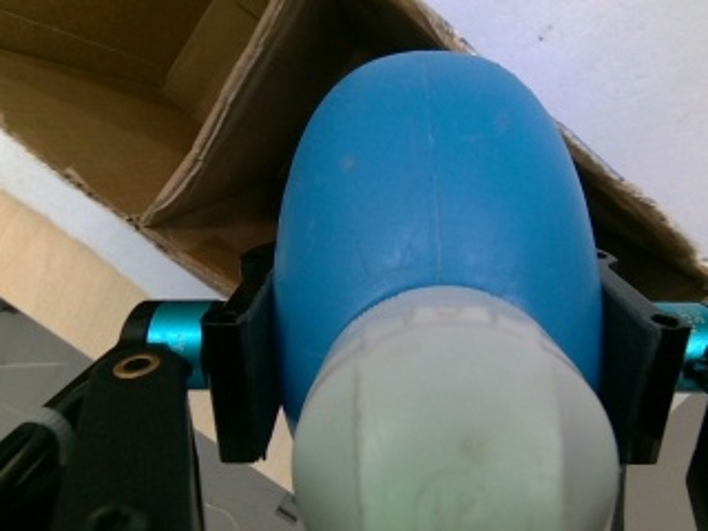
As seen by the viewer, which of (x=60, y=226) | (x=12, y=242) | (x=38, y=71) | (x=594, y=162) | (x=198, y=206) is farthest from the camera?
(x=12, y=242)

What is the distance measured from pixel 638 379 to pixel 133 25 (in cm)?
27.4

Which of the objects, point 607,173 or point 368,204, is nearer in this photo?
point 368,204

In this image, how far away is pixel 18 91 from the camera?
169mm

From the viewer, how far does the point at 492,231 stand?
0.253ft

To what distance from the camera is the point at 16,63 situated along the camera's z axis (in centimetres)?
18.8

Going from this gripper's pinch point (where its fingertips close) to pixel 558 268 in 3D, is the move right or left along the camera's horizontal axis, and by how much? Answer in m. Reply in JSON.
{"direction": "right", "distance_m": 0.019}

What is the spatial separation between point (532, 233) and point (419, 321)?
3.0cm

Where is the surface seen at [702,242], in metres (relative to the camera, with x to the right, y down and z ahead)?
(0.212, -0.014, 0.279)

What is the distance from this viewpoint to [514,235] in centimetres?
7.8

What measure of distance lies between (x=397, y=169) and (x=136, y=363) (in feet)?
0.169

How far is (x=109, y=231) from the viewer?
34.0cm

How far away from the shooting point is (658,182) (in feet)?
0.901

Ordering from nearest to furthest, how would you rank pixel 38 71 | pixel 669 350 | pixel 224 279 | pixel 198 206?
pixel 669 350 < pixel 224 279 < pixel 198 206 < pixel 38 71

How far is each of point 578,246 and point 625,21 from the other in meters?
0.245

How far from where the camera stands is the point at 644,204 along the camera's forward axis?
127 mm

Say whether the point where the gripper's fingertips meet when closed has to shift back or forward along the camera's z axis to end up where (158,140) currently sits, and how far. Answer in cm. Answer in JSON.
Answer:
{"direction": "forward", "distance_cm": 11.2}

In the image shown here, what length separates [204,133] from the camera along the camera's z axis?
0.138 m

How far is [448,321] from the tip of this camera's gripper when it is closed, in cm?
5.1

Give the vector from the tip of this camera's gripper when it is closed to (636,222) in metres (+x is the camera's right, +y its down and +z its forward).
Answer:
(0.072, -0.021, 0.032)

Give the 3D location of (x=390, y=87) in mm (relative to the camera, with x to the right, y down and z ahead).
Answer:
(7, -34, 91)

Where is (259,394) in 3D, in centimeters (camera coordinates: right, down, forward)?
(-1.6, 2.3, 8.5)

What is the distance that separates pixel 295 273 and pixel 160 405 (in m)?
0.032

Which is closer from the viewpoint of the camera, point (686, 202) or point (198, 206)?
point (198, 206)

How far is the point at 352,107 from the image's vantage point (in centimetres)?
9.1
